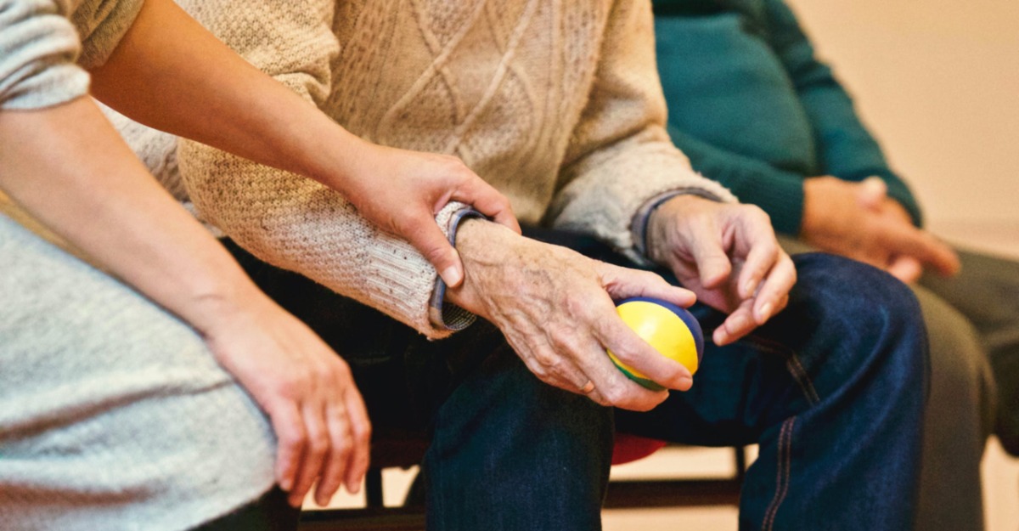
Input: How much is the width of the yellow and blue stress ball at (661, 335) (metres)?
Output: The yellow and blue stress ball at (661, 335): about 0.065 m.
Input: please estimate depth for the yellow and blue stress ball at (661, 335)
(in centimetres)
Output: 82.0 cm from the camera.
